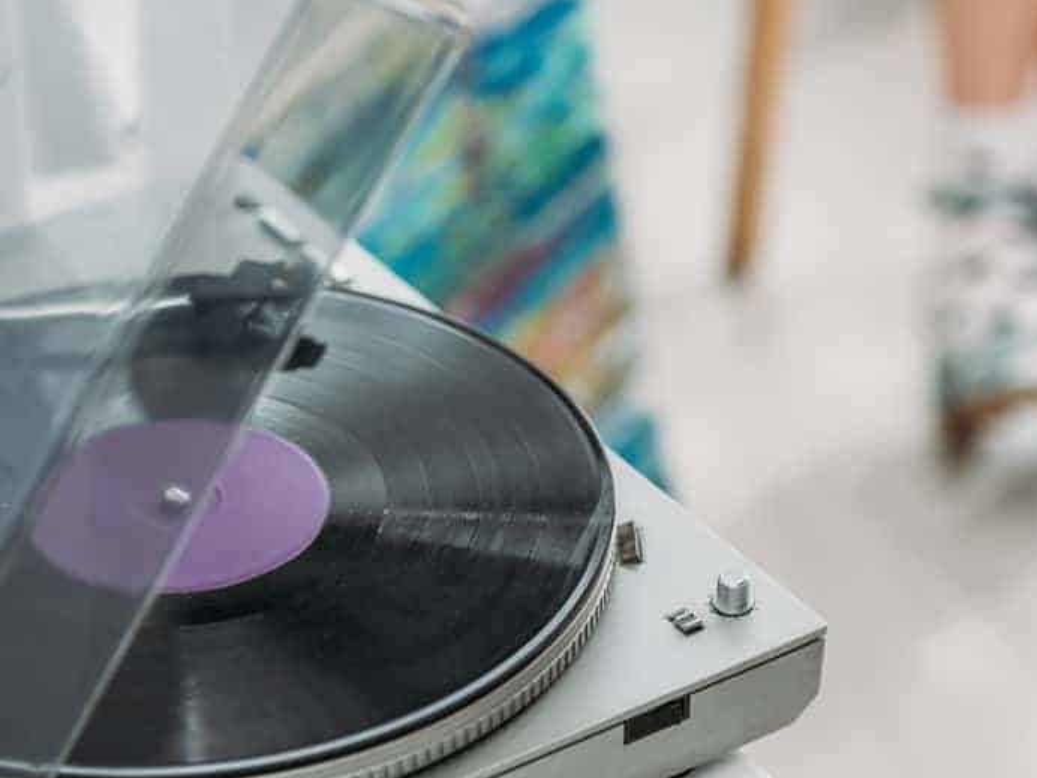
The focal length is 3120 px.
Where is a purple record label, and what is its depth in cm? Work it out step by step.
Position in the image: (161, 498)
Edge pixels: (38, 519), (331, 495)
Span in the image = √((331 − 38)² + (519 − 495)²) = 294 px
Actual span ≈ 9.7 cm
Depth = focal length × actual span / span in the image = 3120 × 9.7 / 294 = 102.9 cm
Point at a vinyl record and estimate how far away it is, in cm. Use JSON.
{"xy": [357, 571], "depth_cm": 104.8}
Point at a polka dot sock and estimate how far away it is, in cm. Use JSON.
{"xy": [1003, 287], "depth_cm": 205.1}
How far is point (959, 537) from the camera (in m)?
1.96
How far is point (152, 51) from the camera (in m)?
1.08
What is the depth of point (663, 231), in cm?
229.1
